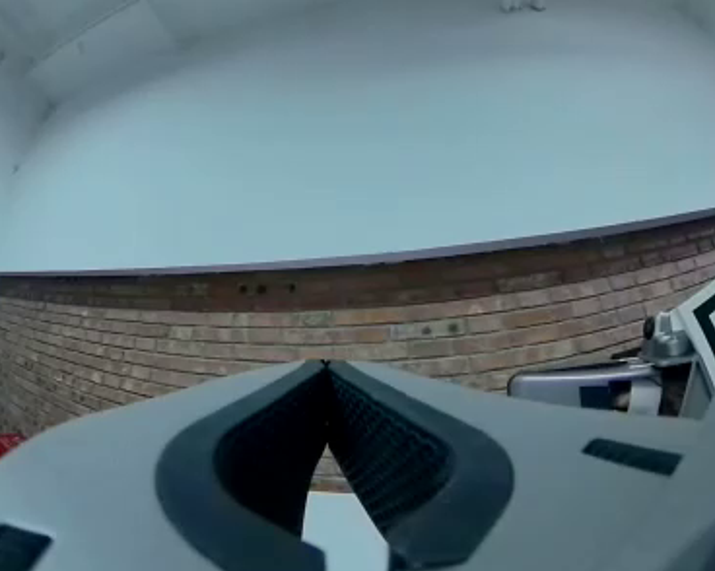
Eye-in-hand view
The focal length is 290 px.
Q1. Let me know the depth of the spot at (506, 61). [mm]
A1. 1061 millimetres.

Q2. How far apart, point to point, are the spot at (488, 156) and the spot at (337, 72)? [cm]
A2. 85.1 centimetres.

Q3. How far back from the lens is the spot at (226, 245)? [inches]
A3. 40.4 inches.

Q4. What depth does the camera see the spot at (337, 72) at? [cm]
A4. 118.1 centimetres.

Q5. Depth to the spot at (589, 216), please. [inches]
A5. 33.7 inches.

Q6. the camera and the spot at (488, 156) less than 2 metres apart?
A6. Yes.

